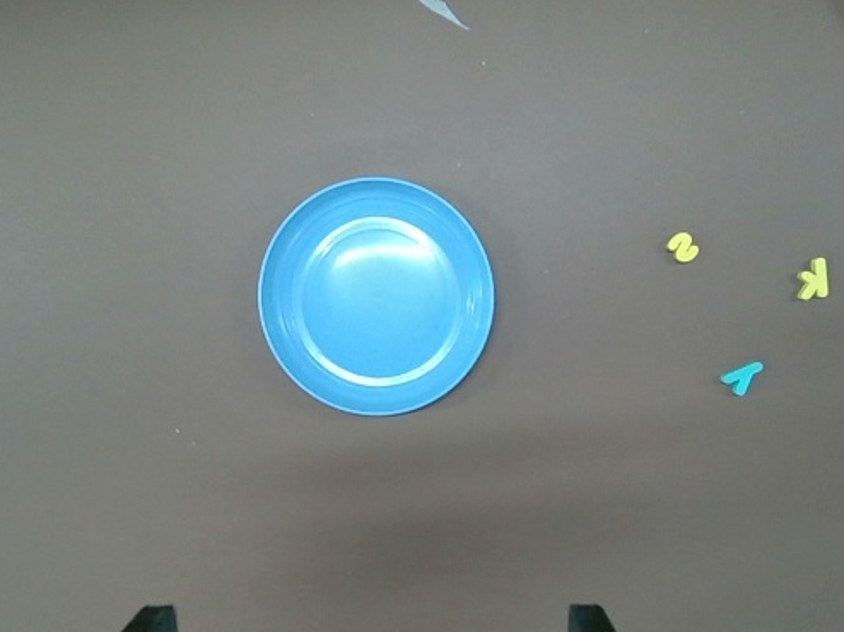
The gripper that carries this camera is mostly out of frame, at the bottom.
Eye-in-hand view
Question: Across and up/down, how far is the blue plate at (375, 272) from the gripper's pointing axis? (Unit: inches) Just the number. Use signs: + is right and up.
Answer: -1.0, 4.3

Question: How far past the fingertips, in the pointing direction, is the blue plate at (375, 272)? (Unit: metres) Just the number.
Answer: 0.414

